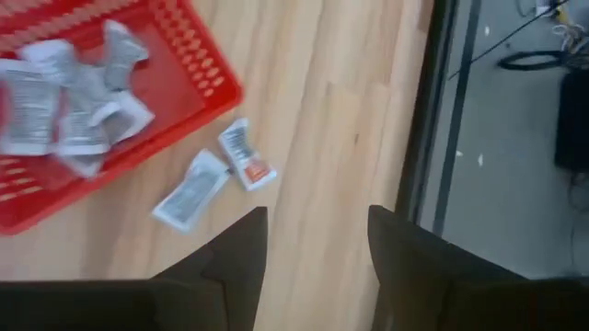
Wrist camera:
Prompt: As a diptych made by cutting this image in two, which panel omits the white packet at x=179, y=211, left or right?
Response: Right

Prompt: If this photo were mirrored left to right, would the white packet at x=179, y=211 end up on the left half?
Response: No

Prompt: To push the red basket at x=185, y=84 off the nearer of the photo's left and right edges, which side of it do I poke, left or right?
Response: Right

